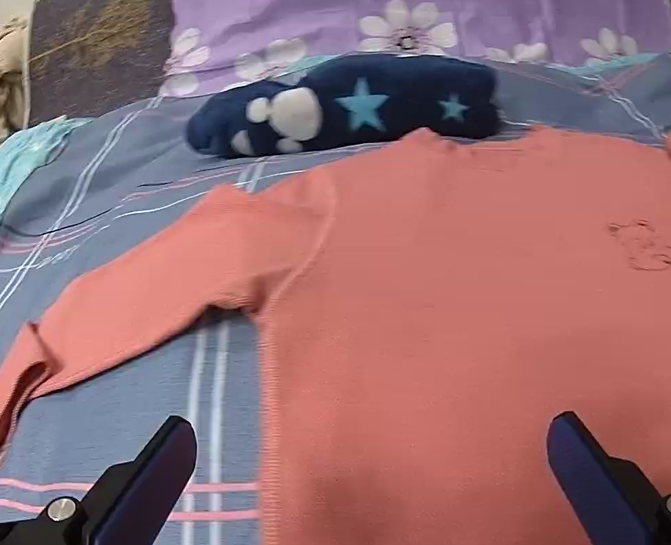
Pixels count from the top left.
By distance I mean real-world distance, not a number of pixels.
point-to-point distance the spot at (570, 467)–the spot at (346, 248) ... 204 millimeters
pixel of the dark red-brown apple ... Not found
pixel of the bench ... No bench in view
distance between the spot at (79, 218) and the bed at (215, 373) ... 400 millimeters
